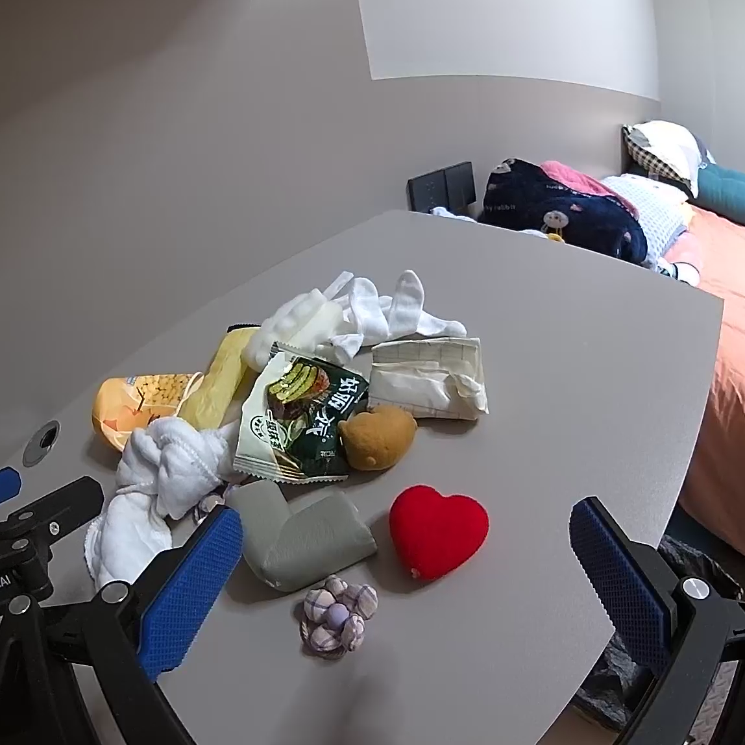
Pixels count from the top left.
A cursor meant for the green snack packet at <294, 406> was placed on the red heart by mistake. Which direction, as seen in this photo, corrects it: left or right? Left.
Of the red heart or the green snack packet at <294, 406>, which would a right-moving sweep hit last? The red heart.
If the photo were read like a map with north at the top, which of the red heart or the green snack packet at <294, 406> would be further south? The red heart.
If y counts upward from the bottom of the image, does min(y of the green snack packet at <294, 406>, y of the red heart) equal the y of the green snack packet at <294, 406>? No.
